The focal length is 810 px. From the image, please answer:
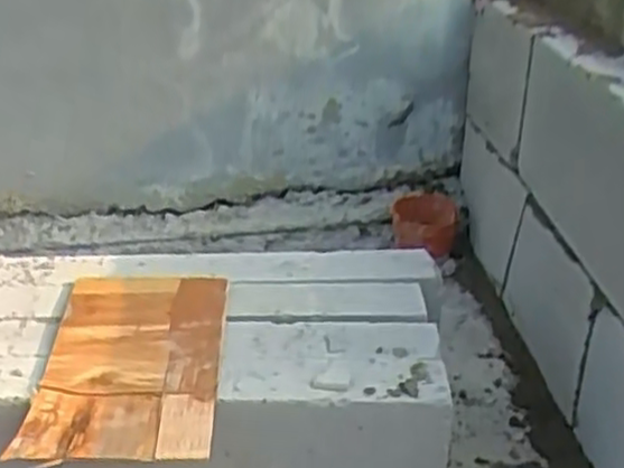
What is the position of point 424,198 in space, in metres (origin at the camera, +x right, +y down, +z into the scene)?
(0.188, -0.058, 1.395)

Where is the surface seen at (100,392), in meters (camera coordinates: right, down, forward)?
(-0.210, 0.157, 0.786)

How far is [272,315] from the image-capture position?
91.9 cm

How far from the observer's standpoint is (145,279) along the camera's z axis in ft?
3.177

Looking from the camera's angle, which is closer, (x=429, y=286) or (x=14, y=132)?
(x=429, y=286)

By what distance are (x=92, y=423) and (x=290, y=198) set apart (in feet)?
2.417

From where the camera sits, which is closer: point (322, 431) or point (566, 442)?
point (322, 431)

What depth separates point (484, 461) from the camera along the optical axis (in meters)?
0.990

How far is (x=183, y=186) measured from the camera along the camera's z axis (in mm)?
1389

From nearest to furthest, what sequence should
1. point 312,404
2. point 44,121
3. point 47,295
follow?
point 312,404, point 47,295, point 44,121

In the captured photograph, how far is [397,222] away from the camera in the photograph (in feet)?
4.442

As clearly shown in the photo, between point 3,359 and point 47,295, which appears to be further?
point 47,295

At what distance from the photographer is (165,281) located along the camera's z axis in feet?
3.123

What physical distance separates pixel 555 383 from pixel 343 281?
0.309 metres

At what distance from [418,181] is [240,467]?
0.734m

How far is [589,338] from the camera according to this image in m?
0.928

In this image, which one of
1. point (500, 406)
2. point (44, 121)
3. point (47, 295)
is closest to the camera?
point (47, 295)

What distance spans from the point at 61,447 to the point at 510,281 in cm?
70.5

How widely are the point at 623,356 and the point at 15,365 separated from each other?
0.642 m

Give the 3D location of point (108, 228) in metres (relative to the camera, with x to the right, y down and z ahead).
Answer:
(-0.354, -0.009, 1.399)

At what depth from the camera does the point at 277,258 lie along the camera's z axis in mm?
1026

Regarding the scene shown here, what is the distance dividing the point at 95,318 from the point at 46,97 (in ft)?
1.677

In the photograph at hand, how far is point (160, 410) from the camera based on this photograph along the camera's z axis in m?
0.771
